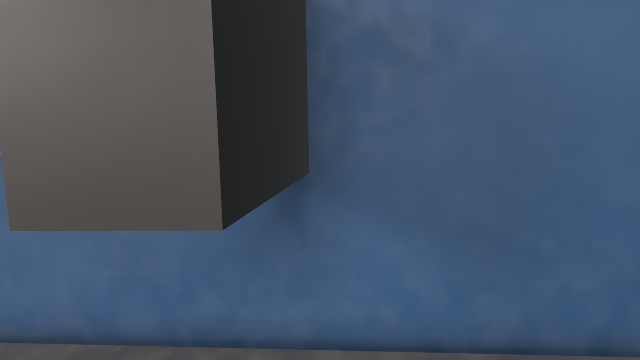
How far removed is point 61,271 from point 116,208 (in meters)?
0.45

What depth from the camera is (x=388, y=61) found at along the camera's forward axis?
13.11 inches

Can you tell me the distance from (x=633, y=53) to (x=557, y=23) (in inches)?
3.71

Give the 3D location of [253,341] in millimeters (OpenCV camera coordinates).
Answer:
(-92, 223, 376)

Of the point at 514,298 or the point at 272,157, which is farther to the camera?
the point at 514,298

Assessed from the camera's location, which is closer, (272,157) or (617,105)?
(272,157)

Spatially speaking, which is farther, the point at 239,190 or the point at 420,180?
the point at 420,180

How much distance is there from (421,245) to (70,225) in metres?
0.35

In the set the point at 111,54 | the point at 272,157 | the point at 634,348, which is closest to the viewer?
the point at 111,54

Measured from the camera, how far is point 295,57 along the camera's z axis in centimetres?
21.2

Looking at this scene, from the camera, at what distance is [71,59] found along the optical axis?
70mm

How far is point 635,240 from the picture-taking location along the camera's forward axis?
336 mm

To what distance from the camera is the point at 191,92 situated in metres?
0.07

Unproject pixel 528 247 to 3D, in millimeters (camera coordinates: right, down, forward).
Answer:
(263, 85, 344)

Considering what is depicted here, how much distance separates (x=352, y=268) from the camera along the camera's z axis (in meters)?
0.36

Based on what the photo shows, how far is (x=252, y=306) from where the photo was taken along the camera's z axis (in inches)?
14.62

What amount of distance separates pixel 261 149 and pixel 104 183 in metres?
0.05

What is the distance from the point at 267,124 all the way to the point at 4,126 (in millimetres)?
78

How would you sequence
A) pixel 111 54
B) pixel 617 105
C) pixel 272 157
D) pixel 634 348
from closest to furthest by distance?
pixel 111 54 → pixel 272 157 → pixel 617 105 → pixel 634 348

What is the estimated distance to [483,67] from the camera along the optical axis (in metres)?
0.33

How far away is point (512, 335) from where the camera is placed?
35.5cm

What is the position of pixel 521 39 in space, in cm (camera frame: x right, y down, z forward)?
(23.9, -16.7, 32.2)

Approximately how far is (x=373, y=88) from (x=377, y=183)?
0.12 m
